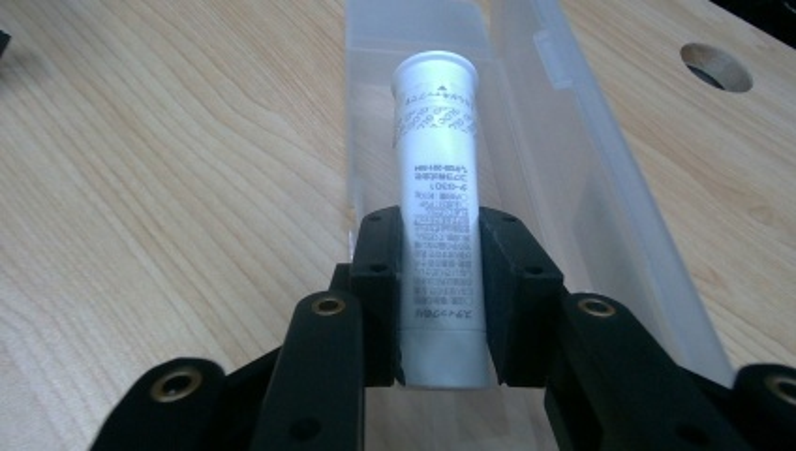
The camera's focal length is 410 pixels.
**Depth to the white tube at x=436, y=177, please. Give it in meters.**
It's about 0.102 m away.

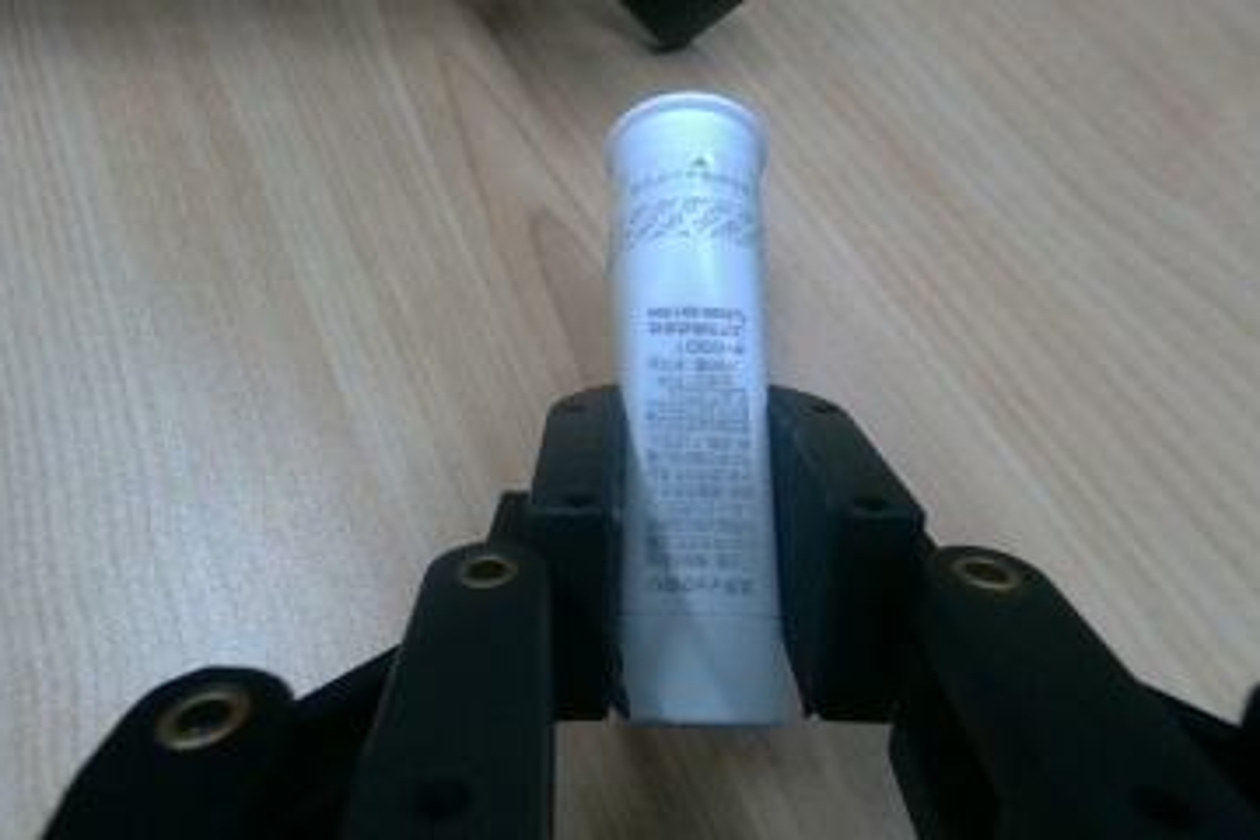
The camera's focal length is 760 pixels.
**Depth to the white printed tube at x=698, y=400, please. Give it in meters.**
It's about 0.095 m away.

